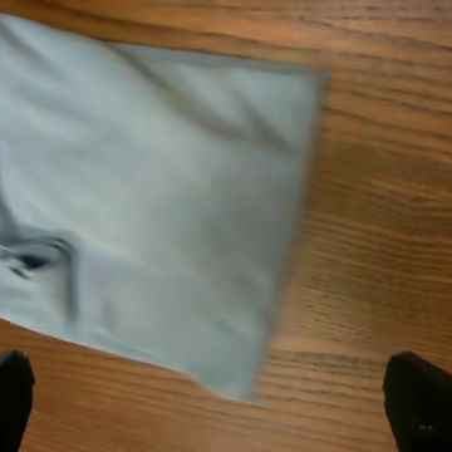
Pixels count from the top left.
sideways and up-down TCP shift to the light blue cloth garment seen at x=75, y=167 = Left: 0.078 m / up: 0.002 m
